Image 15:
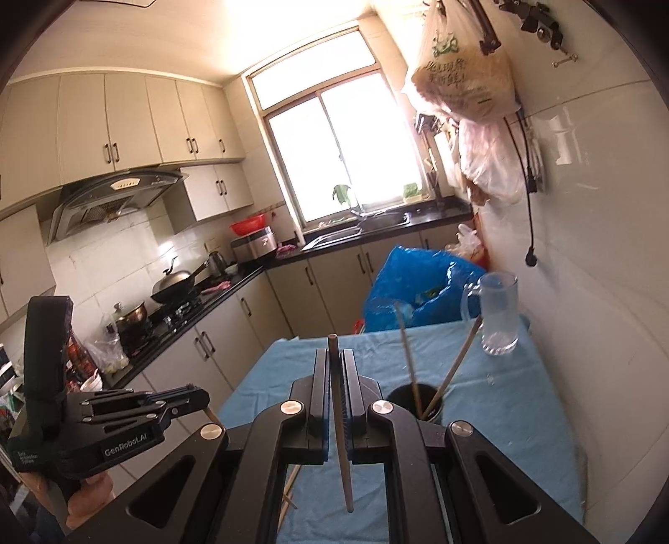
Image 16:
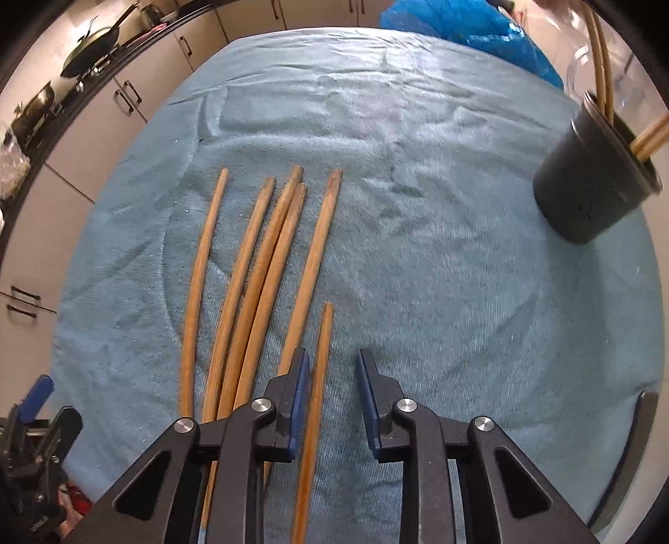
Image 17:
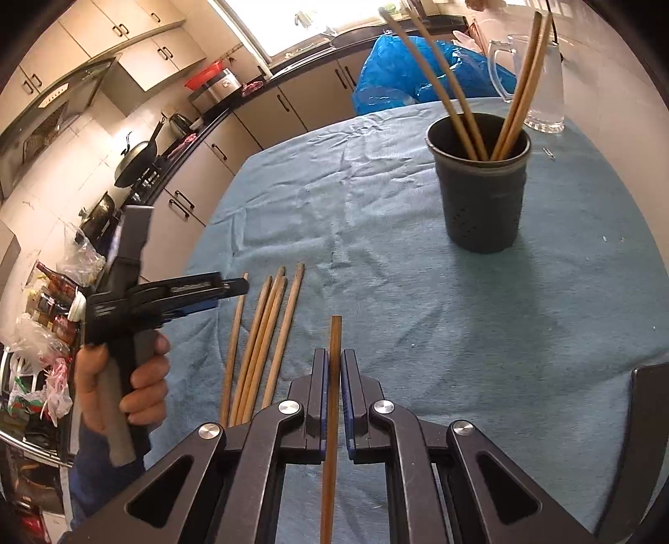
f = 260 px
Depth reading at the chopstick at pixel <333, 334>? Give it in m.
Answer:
0.13 m
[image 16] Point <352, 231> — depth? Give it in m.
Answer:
0.15 m
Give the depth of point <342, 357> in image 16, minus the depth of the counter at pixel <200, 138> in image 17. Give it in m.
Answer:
-0.94 m
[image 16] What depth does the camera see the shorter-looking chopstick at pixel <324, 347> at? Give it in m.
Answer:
0.13 m
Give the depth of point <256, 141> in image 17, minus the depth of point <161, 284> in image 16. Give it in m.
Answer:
1.32 m
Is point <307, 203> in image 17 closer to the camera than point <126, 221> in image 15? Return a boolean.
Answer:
true
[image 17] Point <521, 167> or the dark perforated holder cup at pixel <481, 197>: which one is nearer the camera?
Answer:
point <521, 167>
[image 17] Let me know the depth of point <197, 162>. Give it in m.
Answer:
1.07 m
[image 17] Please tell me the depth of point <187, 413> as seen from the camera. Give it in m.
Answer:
0.26 m
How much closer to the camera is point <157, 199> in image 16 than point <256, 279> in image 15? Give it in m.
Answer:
1.57 m
